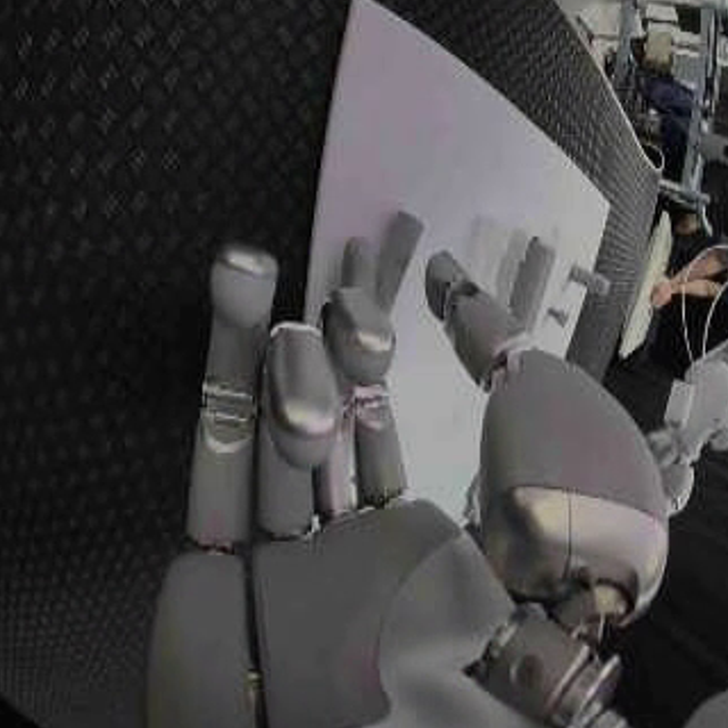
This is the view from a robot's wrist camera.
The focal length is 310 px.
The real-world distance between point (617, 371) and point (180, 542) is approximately 273.2 centimeters.
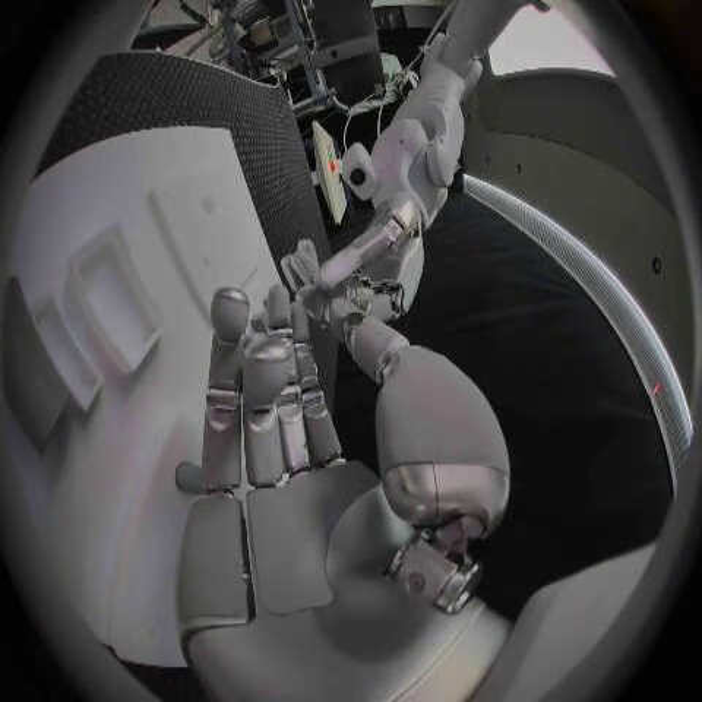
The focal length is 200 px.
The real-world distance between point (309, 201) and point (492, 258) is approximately 155.5 centimeters.
